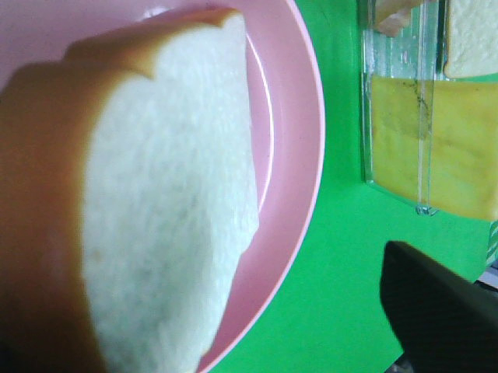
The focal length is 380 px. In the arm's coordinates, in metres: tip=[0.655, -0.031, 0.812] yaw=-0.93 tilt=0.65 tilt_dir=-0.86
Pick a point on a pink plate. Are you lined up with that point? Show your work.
Pink plate: at (36, 29)
Spot straight below the gripper: (146, 194)
Error right in the picture ~ -0.037 m
Error up in the picture ~ 0.070 m
Picture right, in the arm's axes = (cos(yaw), sin(yaw)) = (cos(-0.93), sin(-0.93)) = (0.598, -0.802)
Picture up, in the arm's axes = (-sin(yaw), cos(yaw)) = (0.802, 0.598)
Move = error right * picture right + error up * picture up = -0.037 * (0.598, -0.802) + 0.070 * (0.802, 0.598) = (0.034, 0.072) m
Goal = tip + move = (0.655, -0.031) + (0.034, 0.072) = (0.689, 0.041) m
Length of the move = sqrt(0.034**2 + 0.072**2) = 0.080 m
Lined up (within 0.02 m)? 0.080 >= 0.02, so no
